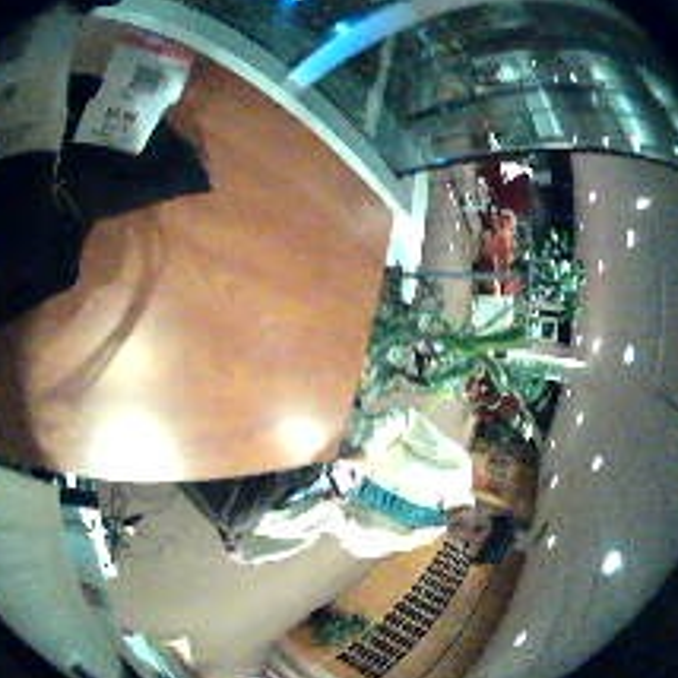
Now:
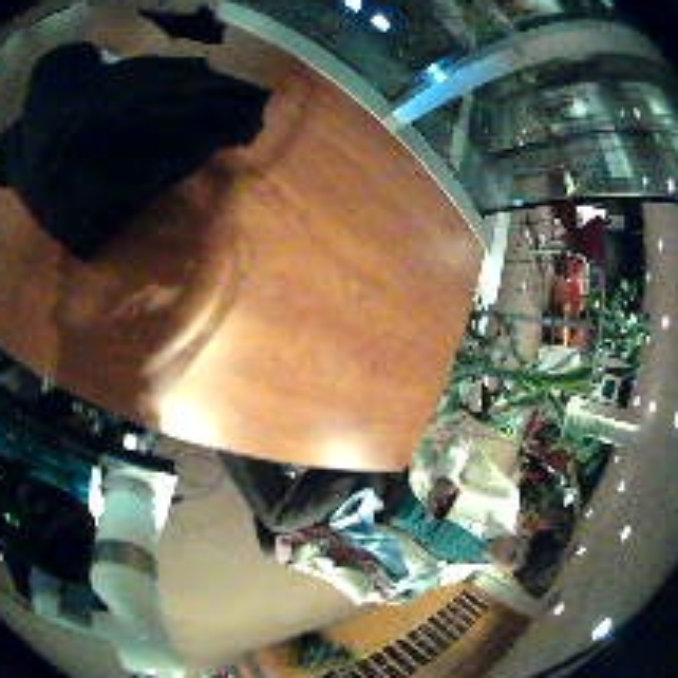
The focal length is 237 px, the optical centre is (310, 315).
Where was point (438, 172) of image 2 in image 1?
[347, 137]
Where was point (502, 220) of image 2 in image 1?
[420, 180]
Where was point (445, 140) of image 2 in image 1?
[357, 106]
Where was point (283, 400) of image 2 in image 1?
[167, 422]
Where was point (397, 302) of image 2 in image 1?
[286, 288]
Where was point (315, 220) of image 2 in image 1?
[163, 209]
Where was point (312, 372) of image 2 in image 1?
[191, 386]
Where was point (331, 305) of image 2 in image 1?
[198, 307]
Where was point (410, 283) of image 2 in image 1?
[300, 263]
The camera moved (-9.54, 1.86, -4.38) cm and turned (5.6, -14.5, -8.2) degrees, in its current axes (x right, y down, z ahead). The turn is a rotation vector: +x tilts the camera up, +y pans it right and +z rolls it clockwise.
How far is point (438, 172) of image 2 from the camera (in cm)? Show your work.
Match in image 1: (347, 137)
Lens distortion: too large to triangulate
Estimated depth ≈ 79.9 cm
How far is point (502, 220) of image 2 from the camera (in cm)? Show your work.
Match in image 1: (420, 180)
Lens distortion: too large to triangulate
Estimated depth ≈ 108.9 cm
